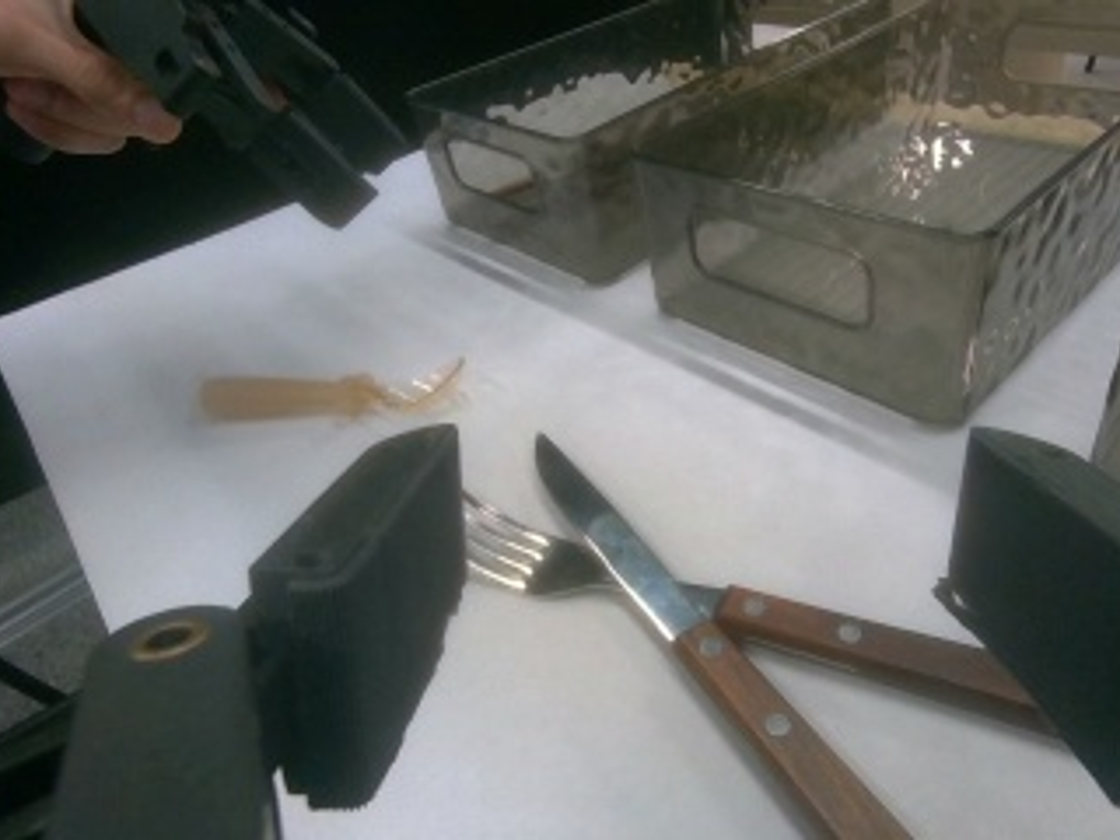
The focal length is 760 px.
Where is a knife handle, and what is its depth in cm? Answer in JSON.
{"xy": [838, 803], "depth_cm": 16.9}
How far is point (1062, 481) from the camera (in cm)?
8.4
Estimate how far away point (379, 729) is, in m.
0.071
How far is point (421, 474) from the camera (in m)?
0.082
